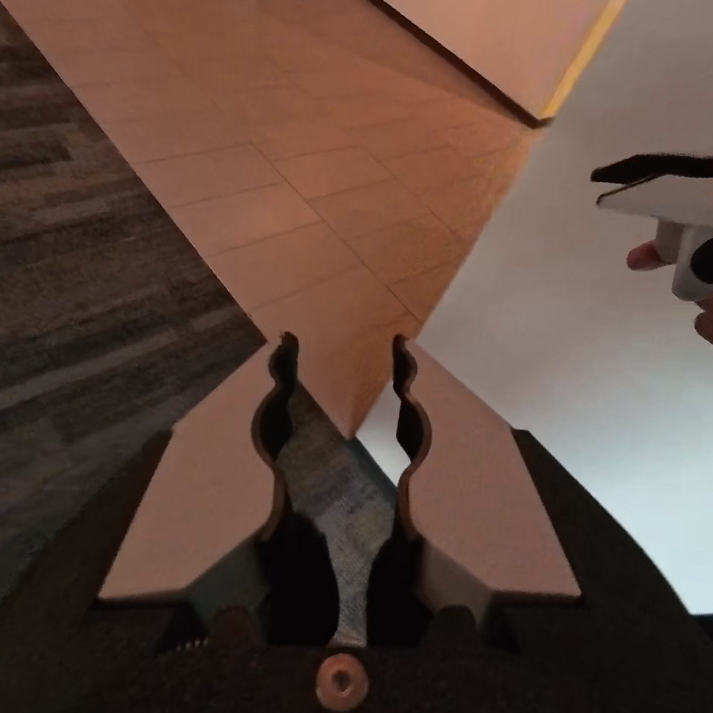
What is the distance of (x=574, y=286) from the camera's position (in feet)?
2.12

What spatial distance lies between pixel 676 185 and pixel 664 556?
0.74m

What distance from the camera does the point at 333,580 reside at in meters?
1.09

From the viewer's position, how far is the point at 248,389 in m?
0.11

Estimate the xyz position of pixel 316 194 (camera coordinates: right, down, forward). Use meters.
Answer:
(-0.199, -0.774, 2.121)

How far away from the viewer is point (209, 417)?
0.10m

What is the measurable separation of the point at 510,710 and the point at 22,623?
2.54 inches

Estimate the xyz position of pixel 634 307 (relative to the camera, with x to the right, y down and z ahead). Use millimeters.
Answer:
(377, -63, 594)

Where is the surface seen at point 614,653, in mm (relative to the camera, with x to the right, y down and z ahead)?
(34, 39, 54)

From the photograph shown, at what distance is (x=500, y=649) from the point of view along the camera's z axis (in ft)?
0.20

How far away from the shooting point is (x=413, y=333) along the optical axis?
5.762 ft

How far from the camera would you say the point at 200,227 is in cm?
177.6

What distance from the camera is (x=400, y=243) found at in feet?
6.82

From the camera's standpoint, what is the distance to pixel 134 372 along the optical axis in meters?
1.34
